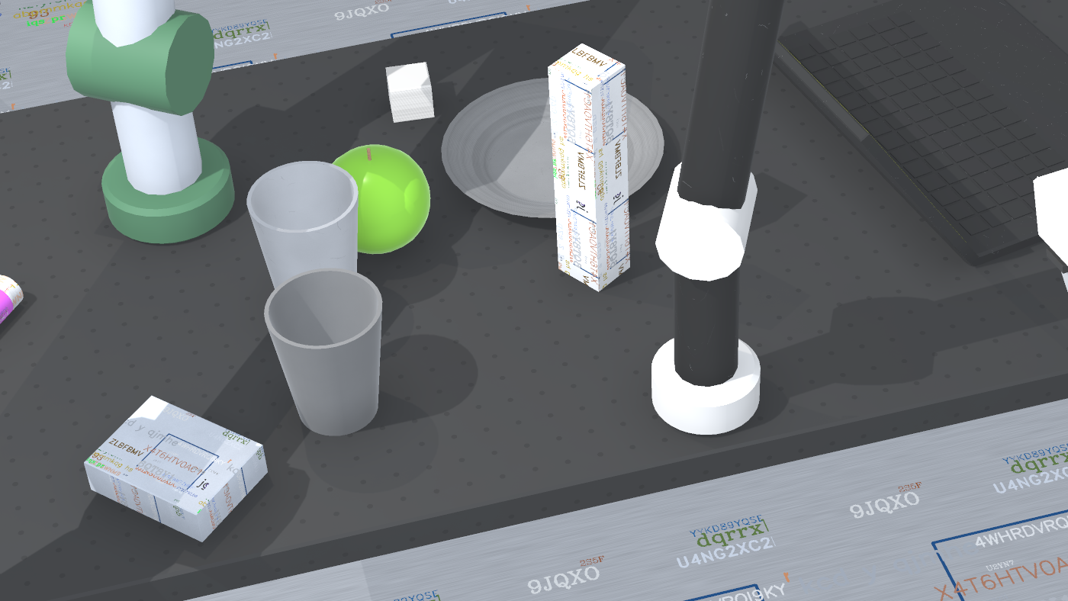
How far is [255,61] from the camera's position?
325.9 cm

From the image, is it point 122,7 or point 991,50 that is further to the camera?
point 991,50

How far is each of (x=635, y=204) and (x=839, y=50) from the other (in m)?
0.243

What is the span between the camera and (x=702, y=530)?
255.2 centimetres

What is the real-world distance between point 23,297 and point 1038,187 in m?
0.748

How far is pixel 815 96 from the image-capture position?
5.058ft

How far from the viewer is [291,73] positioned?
6.064ft

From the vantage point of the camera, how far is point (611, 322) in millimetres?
1609

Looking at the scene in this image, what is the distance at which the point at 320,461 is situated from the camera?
1521mm

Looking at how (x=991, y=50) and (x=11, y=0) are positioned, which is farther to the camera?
(x=11, y=0)

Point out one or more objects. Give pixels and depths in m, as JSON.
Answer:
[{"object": "cup", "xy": [333, 371], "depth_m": 1.484}]

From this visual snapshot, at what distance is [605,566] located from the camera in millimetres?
2520

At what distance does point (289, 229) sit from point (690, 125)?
0.372 m

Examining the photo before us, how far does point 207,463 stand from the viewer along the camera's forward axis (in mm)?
1485

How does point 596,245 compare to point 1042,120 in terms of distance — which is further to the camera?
point 1042,120

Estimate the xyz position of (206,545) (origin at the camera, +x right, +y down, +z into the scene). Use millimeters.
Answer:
(-217, 163, 1470)

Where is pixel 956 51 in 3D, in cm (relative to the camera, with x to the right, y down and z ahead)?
(34.4, -20.3, 180.8)

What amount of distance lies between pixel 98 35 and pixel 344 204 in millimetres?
216
